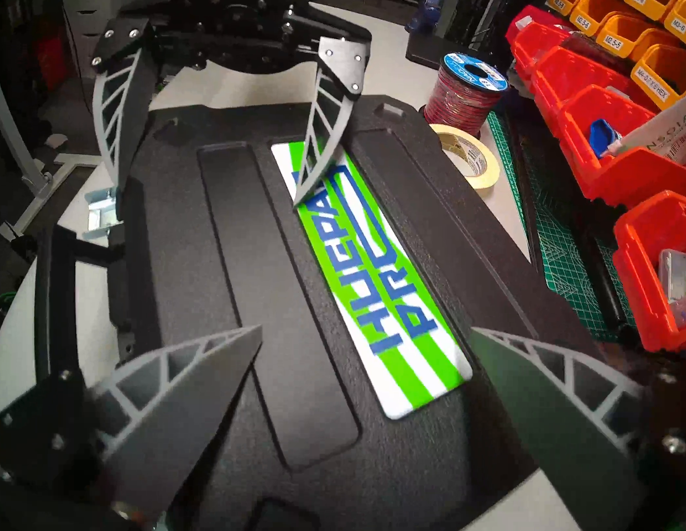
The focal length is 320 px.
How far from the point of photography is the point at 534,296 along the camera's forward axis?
0.509 feet

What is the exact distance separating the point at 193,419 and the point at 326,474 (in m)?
0.049

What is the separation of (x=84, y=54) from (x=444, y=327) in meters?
2.529

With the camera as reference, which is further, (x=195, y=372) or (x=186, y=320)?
(x=186, y=320)

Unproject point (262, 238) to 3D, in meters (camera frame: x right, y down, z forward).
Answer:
(-0.037, -0.012, 0.145)

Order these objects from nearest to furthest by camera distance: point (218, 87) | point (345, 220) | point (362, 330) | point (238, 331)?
1. point (238, 331)
2. point (362, 330)
3. point (345, 220)
4. point (218, 87)

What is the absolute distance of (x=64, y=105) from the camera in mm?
1546

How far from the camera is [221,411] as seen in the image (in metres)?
0.091

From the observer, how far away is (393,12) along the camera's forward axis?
2865 mm

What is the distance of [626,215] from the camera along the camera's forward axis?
20.0 cm

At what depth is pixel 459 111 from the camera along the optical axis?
14.99 inches

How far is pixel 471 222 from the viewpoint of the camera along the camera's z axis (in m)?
0.175

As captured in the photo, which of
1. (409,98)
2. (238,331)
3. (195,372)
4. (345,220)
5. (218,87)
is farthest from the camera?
(409,98)

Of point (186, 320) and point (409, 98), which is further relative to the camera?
point (409, 98)

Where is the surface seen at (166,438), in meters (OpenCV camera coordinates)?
(-0.039, 0.038, 0.066)

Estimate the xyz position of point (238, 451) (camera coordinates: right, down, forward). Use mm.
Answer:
(-32, 57, 95)

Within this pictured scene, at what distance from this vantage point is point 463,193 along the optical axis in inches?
7.39

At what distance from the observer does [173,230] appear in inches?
5.46

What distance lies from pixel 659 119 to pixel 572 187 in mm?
218

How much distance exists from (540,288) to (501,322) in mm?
37

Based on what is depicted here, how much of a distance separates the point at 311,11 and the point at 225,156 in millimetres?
91

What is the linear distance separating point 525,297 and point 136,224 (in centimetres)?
19.0

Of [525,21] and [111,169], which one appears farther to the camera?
[525,21]
